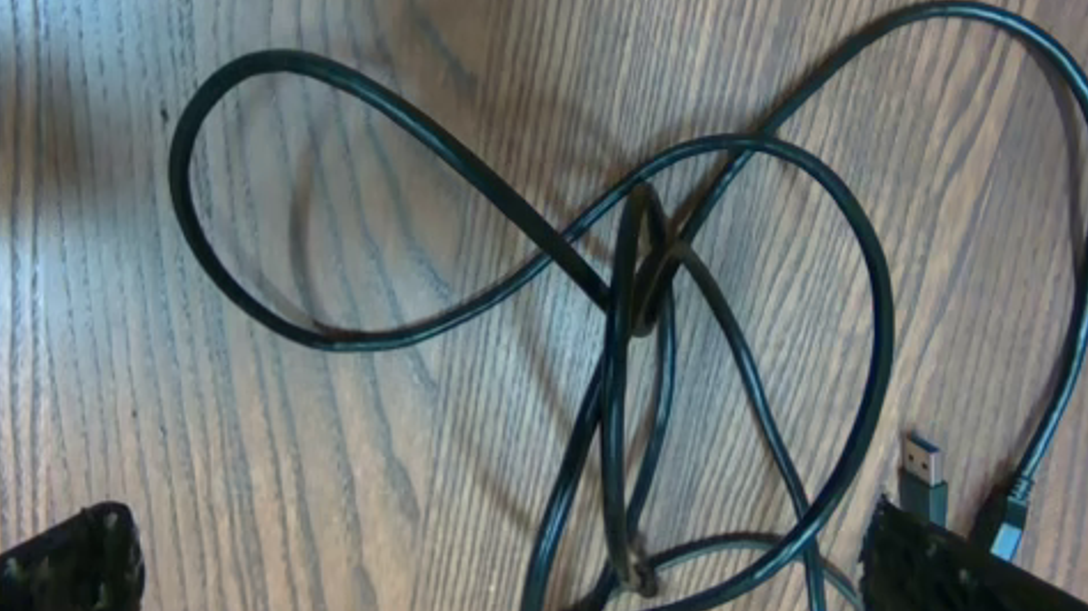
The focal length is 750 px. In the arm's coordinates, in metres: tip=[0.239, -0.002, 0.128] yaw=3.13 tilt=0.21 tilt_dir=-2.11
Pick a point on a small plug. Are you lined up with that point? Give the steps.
Small plug: pixel (923, 481)
Where the gripper would land: (457, 272)
Gap right in the image: about 0.161 m
Gap up in the image: about -0.076 m
Image right, in the arm's axes = (cos(yaw), sin(yaw)) = (cos(3.13), sin(3.13)) = (-1.000, 0.012)
Image up, in the arm's axes = (-sin(yaw), cos(yaw)) = (-0.012, -1.000)
Move = gap right * image right + gap up * image up = 0.161 * (-1.000, 0.012) + (-0.076) * (-0.012, -1.000) = (-0.160, 0.078) m
New position = tip + move = (0.239, -0.002) + (-0.160, 0.078) = (0.079, 0.076) m
Length of the move = sqrt((-0.160)^2 + 0.078^2) = 0.178 m
Lined up (within 0.02 m)? 0.178 >= 0.02, so no
